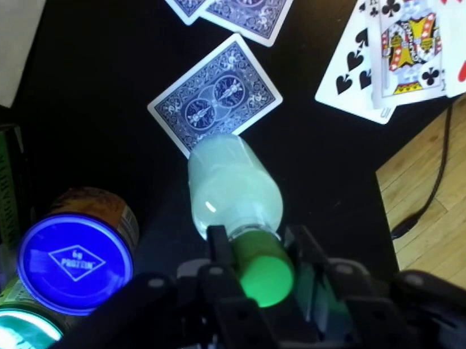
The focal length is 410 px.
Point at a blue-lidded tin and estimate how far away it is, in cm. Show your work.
Position in the image: (79, 244)
Endpoints: (37, 300), (126, 204)
Size in the image = sqrt((126 - 37)^2 + (300 - 204)^2) = 131 px
Physical size: about 10.2 cm
Distance from the camera = focal length * physical size / size in the image = 410 * 10.2 / 131 = 31.9 cm
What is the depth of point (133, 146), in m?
0.34
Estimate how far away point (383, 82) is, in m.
0.31
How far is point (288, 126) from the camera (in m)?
0.33
